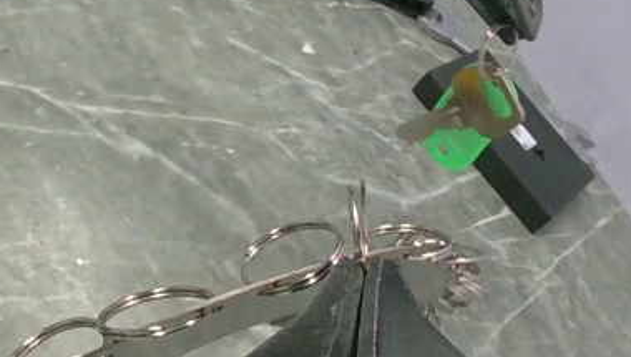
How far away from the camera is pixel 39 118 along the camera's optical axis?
16.81 inches

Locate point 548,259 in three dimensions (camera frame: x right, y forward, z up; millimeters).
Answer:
(191, 571, -67)

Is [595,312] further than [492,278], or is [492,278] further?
[595,312]

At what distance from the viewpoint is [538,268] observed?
0.560 m

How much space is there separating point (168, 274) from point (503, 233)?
0.912 feet

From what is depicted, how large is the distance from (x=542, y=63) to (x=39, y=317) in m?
0.550

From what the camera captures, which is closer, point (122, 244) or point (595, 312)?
point (122, 244)

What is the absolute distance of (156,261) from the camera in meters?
0.410

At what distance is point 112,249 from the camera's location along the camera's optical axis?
1.319 ft

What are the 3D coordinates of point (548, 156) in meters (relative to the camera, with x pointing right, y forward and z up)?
(0.205, 0.612, 0.019)

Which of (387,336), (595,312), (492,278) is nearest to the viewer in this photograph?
(387,336)

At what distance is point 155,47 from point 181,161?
0.303ft

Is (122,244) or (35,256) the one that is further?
(122,244)

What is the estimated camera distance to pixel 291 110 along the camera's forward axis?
526mm

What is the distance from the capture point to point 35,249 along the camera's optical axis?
38.3 cm

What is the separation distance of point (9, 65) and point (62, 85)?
1.18 inches

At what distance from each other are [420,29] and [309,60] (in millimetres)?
154

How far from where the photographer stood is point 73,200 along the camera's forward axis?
0.408m

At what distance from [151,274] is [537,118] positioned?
38.6 centimetres

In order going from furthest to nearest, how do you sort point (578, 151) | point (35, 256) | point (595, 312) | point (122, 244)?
point (578, 151) → point (595, 312) → point (122, 244) → point (35, 256)

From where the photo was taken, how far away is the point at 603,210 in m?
0.650

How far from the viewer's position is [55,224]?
0.395m

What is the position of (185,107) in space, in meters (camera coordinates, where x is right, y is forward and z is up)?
(-0.083, 0.481, 0.046)
